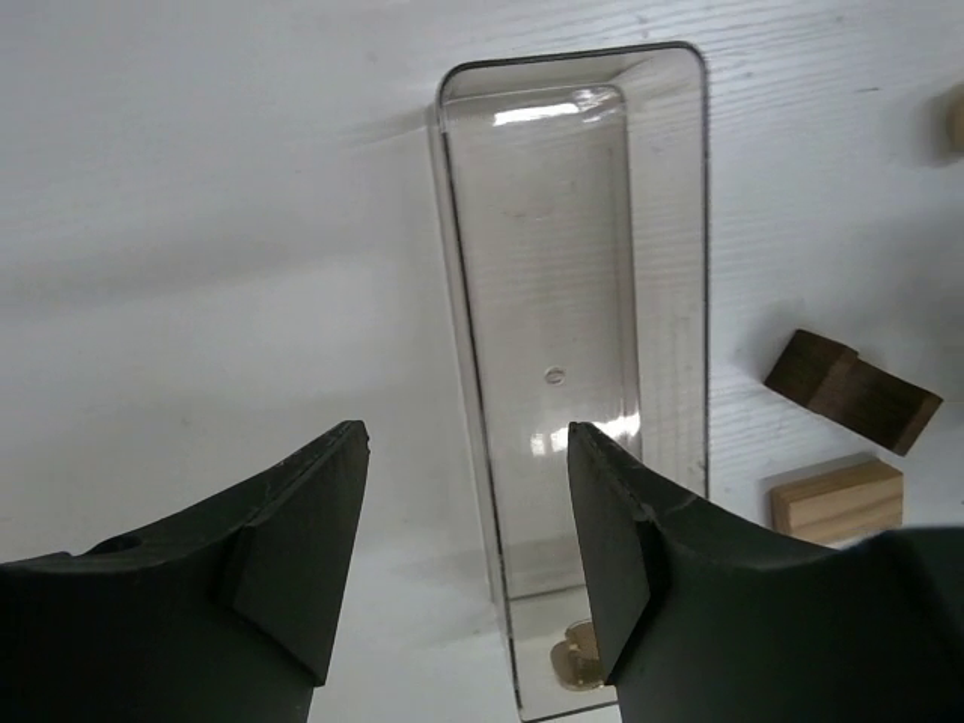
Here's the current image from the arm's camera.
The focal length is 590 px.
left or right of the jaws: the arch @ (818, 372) It's right for the arch @ (818, 372).
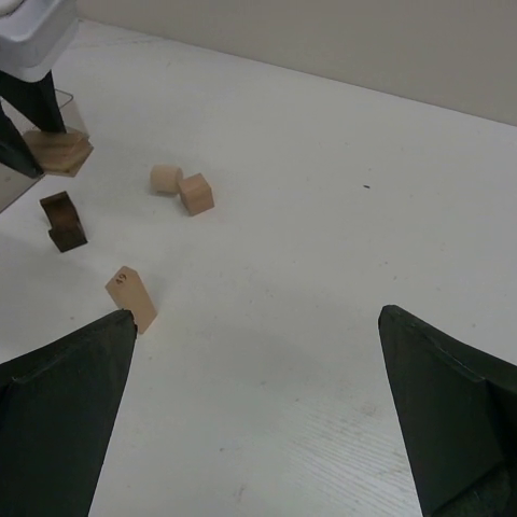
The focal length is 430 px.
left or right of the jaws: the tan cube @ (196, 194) It's left for the tan cube @ (196, 194).
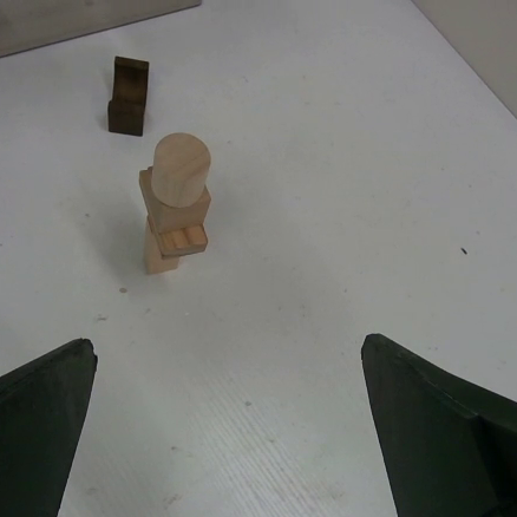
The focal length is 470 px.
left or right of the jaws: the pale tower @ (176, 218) It's left for the pale tower @ (176, 218).
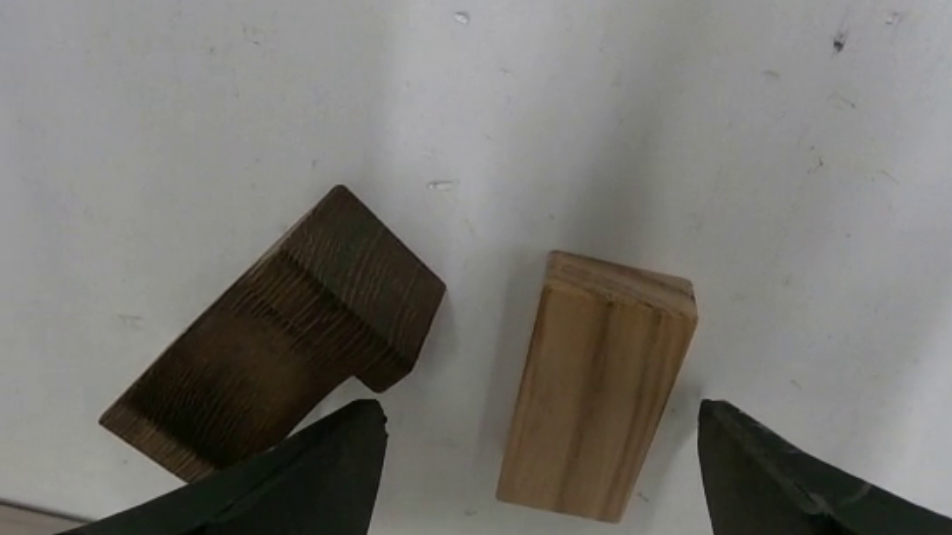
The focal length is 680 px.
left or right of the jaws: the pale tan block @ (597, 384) It's right for the pale tan block @ (597, 384).
